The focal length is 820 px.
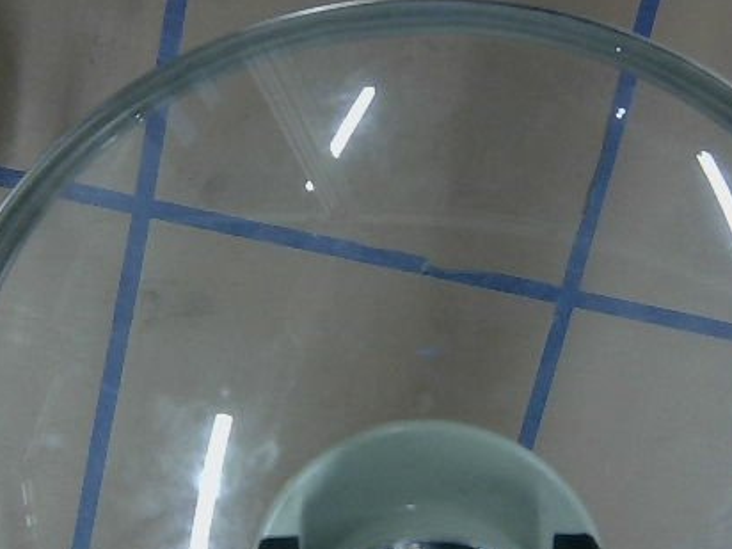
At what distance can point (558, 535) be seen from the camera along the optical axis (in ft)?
0.495

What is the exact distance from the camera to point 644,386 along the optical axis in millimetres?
459

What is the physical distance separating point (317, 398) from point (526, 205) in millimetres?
149

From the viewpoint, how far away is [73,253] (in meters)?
0.388

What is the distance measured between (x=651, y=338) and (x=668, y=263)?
5.1 cm

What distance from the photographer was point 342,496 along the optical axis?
0.153 m

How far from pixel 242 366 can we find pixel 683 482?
9.73 inches

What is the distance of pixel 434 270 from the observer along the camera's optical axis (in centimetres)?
44.4

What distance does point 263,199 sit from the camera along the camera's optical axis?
1.329ft

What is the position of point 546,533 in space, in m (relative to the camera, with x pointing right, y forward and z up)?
(0.033, 0.151, -0.048)

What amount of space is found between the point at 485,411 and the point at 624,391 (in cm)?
7.8

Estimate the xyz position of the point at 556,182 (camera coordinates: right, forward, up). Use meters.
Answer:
(0.099, 0.425, 0.048)

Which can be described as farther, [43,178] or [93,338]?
[93,338]

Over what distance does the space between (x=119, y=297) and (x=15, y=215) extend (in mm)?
228

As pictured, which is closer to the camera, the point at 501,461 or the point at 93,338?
the point at 501,461

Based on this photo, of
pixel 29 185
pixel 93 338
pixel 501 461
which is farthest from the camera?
pixel 93 338

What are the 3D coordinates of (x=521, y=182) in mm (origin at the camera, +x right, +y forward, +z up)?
(80, 422, 48)

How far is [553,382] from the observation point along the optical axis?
0.469 meters

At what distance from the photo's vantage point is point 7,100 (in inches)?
16.42

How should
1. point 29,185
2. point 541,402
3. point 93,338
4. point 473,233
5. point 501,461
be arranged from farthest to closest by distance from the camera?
point 541,402
point 473,233
point 93,338
point 29,185
point 501,461

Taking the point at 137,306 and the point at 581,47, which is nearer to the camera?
the point at 581,47

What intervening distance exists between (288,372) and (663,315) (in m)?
0.210

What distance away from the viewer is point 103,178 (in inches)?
15.50
